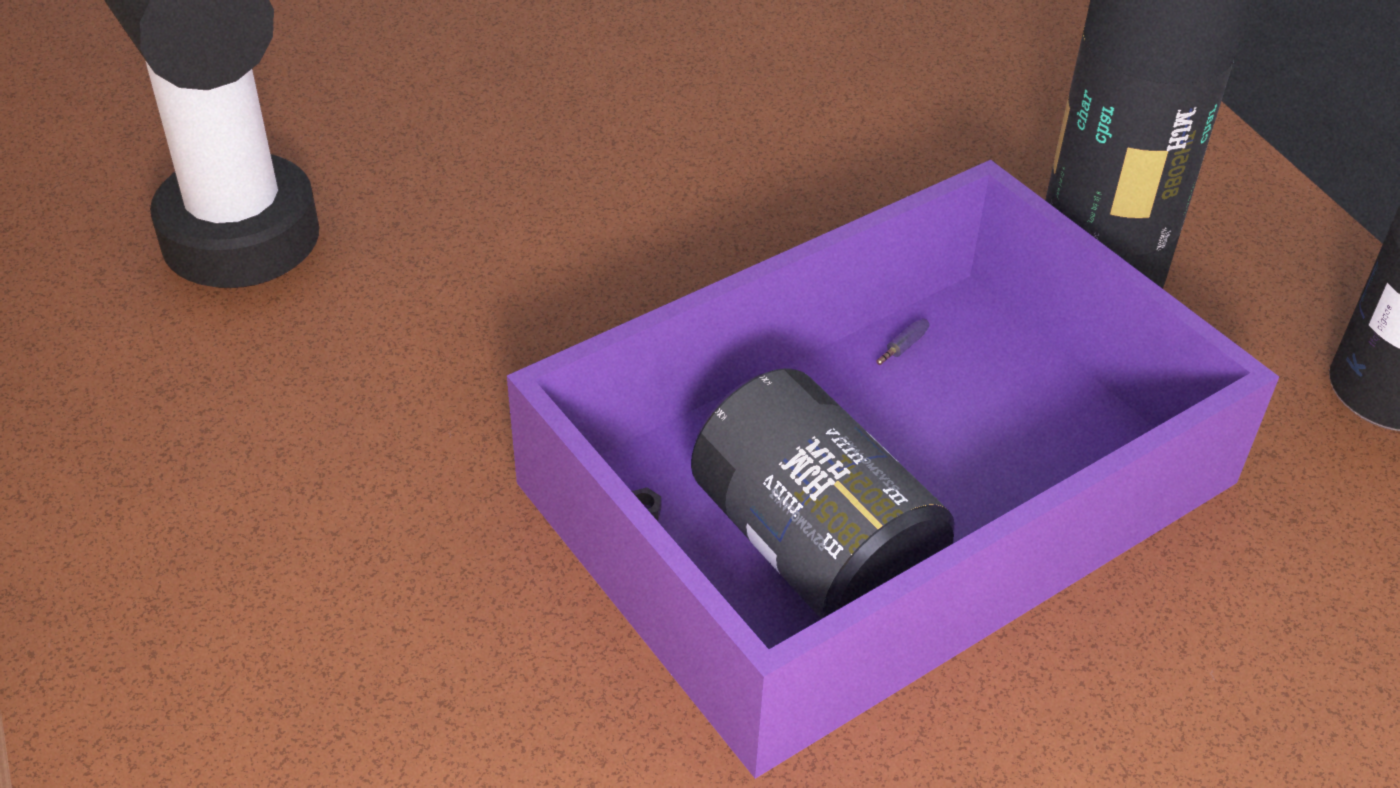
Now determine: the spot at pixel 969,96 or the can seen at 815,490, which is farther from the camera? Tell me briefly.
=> Looks like the spot at pixel 969,96.
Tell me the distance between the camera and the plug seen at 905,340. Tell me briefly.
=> It's 33.1 in away.
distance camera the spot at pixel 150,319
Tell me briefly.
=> Approximately 33.7 in.
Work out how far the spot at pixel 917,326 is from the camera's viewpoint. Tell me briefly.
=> The depth is 33.3 in.
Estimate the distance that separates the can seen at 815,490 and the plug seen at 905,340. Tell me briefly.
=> The distance is about 7.2 in.
